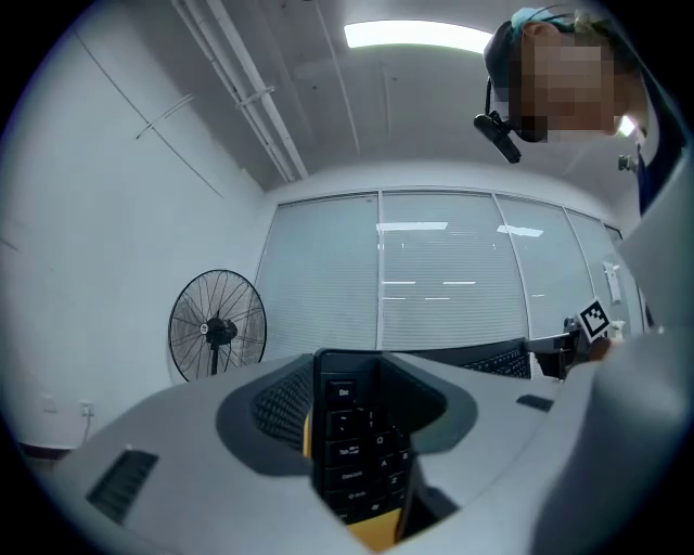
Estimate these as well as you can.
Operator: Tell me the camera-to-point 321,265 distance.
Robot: 4.1 ft
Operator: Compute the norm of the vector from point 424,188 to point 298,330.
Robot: 5.2 ft
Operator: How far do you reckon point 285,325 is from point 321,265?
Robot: 1.8 ft
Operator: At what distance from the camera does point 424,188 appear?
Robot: 4.2 ft
